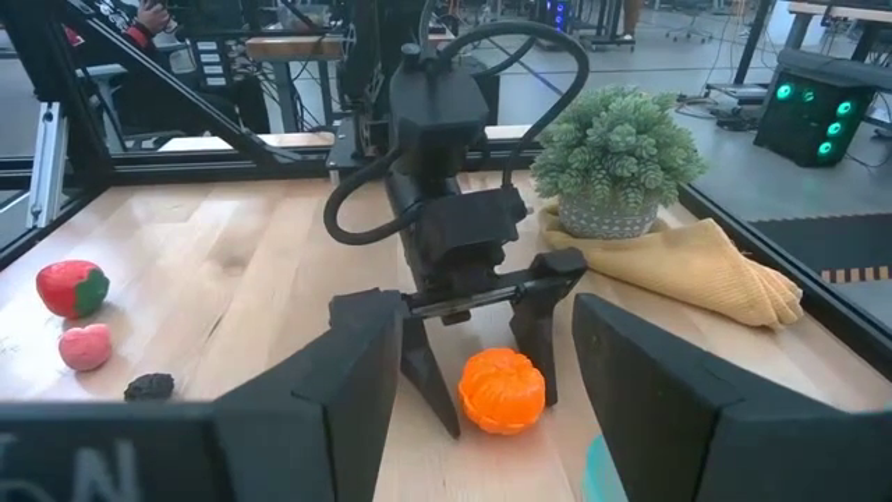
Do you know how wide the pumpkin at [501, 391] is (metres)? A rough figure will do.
0.05 m
